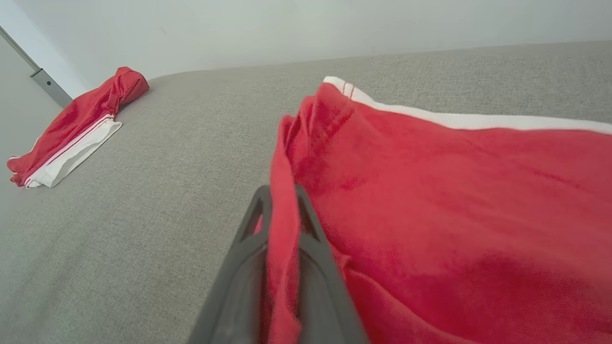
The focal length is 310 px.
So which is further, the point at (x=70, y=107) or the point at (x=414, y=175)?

point at (x=70, y=107)

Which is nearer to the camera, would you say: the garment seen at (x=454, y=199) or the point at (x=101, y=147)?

garment seen at (x=454, y=199)

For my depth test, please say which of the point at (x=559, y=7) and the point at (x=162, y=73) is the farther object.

point at (x=162, y=73)

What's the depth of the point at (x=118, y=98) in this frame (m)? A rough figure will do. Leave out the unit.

0.49

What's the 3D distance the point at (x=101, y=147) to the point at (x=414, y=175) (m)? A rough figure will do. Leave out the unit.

0.43

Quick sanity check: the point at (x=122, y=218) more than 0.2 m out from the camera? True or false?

True.

